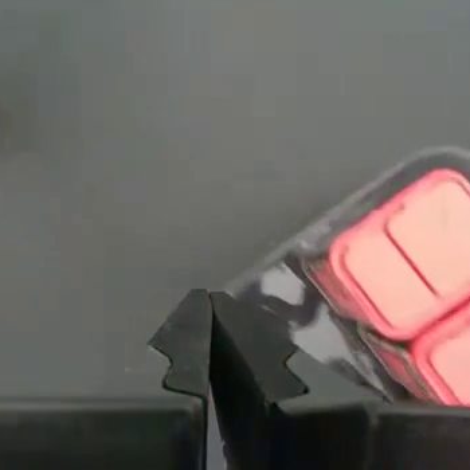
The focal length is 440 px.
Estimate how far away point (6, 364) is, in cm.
28.8
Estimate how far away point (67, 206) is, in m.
0.289
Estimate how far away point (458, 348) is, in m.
0.173
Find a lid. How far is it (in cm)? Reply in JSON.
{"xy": [429, 249], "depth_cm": 17.7}
